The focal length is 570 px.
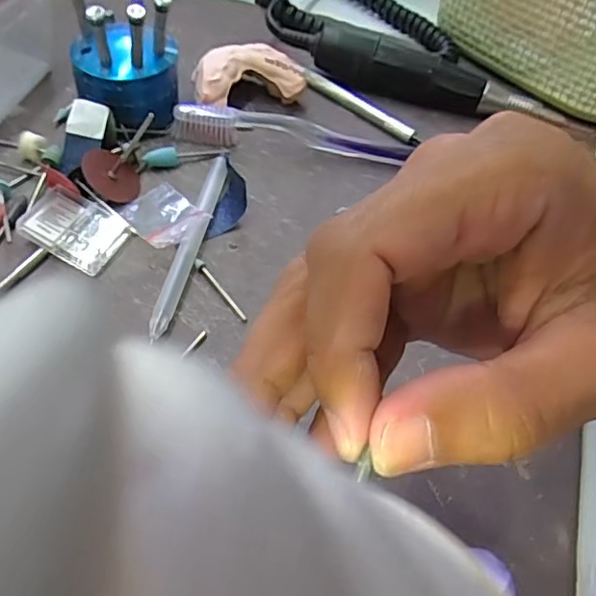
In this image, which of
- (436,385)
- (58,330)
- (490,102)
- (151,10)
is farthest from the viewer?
(490,102)

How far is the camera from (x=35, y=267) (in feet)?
0.86

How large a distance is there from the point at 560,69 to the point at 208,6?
24.9 centimetres

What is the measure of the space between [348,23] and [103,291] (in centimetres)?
29.2

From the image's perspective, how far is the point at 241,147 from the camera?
1.131 ft

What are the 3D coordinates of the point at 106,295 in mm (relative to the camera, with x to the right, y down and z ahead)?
(-89, -1, 259)

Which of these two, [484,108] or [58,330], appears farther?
[484,108]

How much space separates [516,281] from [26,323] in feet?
0.66

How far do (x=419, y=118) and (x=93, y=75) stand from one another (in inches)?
7.87

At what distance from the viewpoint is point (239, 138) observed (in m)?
0.35

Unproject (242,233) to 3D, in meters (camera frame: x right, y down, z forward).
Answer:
(-0.030, -0.032, 0.297)

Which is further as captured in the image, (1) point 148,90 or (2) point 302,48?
(2) point 302,48

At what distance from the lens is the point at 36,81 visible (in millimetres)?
357

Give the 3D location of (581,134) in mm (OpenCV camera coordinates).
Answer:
(169, -97, 390)

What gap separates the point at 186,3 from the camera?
1.481 feet

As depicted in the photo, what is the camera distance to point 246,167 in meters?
0.33

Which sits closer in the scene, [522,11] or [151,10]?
[151,10]

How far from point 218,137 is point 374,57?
11.3 centimetres

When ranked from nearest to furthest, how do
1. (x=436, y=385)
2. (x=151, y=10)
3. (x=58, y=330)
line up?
1. (x=436, y=385)
2. (x=58, y=330)
3. (x=151, y=10)

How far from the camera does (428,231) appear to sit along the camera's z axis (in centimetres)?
12.2

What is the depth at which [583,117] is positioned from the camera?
0.40 metres

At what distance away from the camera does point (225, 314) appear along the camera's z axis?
0.26 m

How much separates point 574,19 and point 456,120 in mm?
77
